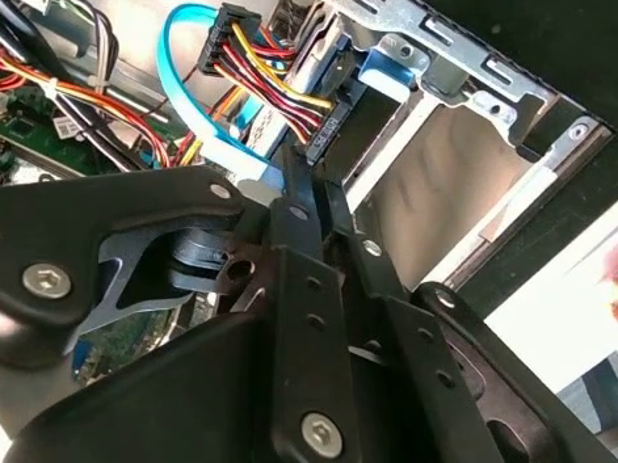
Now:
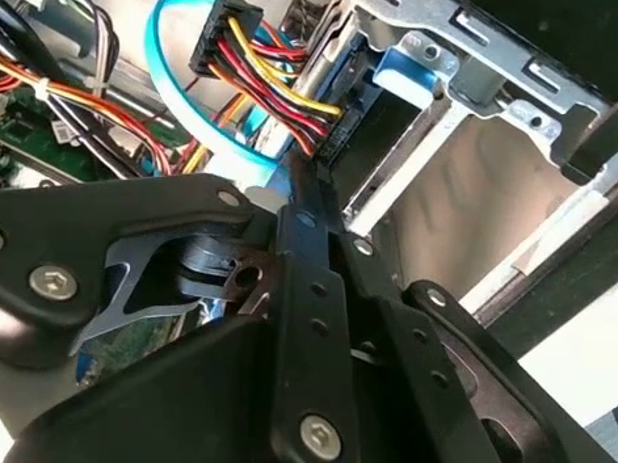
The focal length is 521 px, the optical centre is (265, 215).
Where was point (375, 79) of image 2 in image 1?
[361, 77]
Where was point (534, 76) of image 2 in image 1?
[491, 71]
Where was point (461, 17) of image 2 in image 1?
[429, 22]
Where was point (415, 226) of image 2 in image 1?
[394, 206]
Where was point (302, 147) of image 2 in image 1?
[298, 137]
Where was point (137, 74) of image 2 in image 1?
[131, 72]
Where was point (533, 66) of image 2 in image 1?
[490, 62]
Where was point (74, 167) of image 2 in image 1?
[74, 161]
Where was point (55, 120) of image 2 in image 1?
[58, 116]
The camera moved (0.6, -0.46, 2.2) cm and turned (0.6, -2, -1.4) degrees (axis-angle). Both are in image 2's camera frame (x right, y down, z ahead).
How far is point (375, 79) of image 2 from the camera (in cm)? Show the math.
Match in image 1: (361, 77)
Lens distortion: small
Corrected for the turn = (361, 77) rotated by (-0.6, 2, 1.4) degrees = (383, 84)
Shift in x = 383 - 375 = 8 px, too small to triangulate
Depth ≈ 13.9 cm
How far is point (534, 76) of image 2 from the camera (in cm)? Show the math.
Match in image 1: (491, 71)
Lens distortion: small
Corrected for the turn = (491, 71) rotated by (-0.6, 2, 1.4) degrees = (516, 80)
Shift in x = 516 - 534 = -18 px
Pixels from centre = 516 - 265 = 251 px
Depth = (focal length * move right - pixels from centre * move ahead) / shift = (521 * 0.6 - 251 * 2.2) / (-18) = (312.6 - 552.2) / (-18) = -239.6 / (-18) = 13.3 cm
